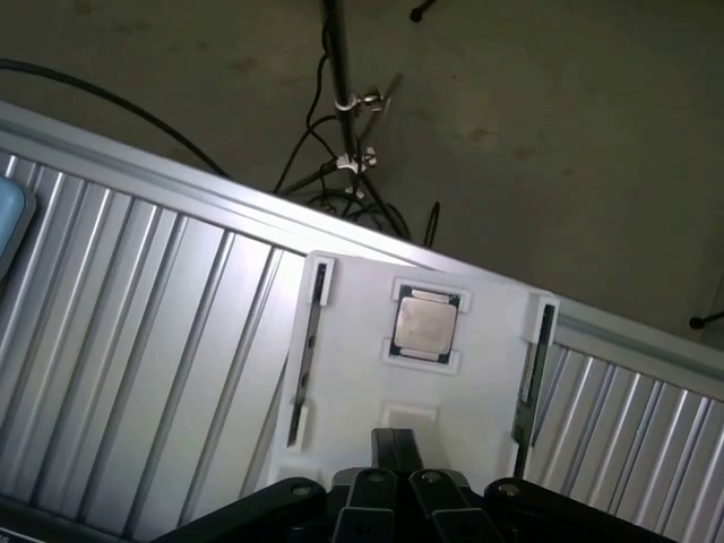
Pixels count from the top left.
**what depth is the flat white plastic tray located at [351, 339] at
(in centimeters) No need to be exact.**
About 34 centimeters from the camera.

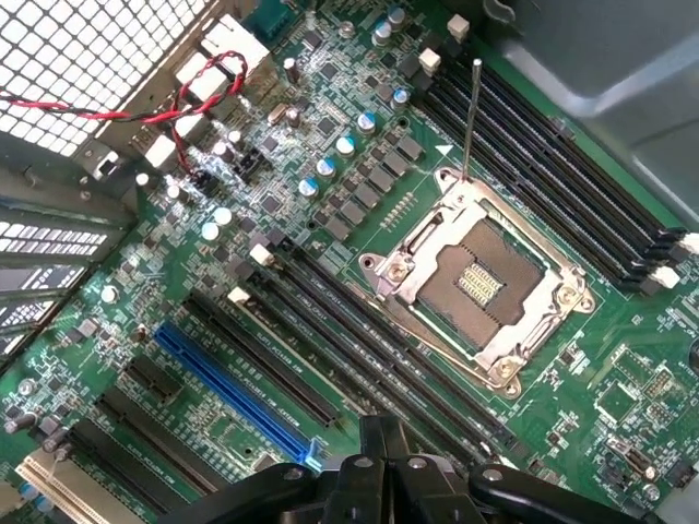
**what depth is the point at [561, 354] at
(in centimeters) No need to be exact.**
About 21 centimeters from the camera.

